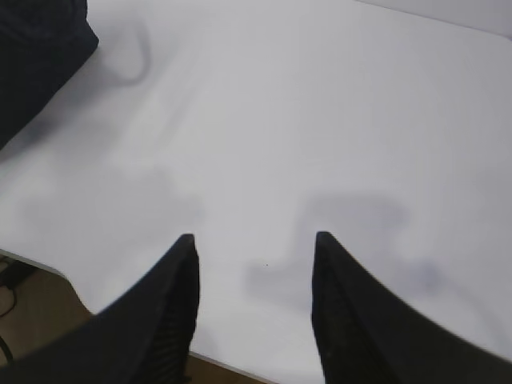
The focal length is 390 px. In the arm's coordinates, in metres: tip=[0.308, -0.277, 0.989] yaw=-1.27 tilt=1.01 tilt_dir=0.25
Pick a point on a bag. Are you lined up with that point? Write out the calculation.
Bag: pixel (36, 56)
Where the gripper would land if lowered straight down: (229, 367)
Offset right in the image ≈ -0.203 m
Offset up in the image ≈ 0.285 m
Image right, in the arm's axes = (cos(yaw), sin(yaw)) = (cos(-1.27), sin(-1.27)) = (0.296, -0.955)
Image up, in the arm's axes = (-sin(yaw), cos(yaw)) = (0.955, 0.296)
Move = offset right × image right + offset up × image up = -0.203 × (0.296, -0.955) + 0.285 × (0.955, 0.296) = (0.212, 0.278) m
Goal = tip + move = (0.308, -0.277) + (0.212, 0.278) = (0.520, 0.001) m
Distance to move = √(0.212² + 0.278²) = 0.350 m
Lined up (within 0.02 m)? 0.350 ≥ 0.02, so no
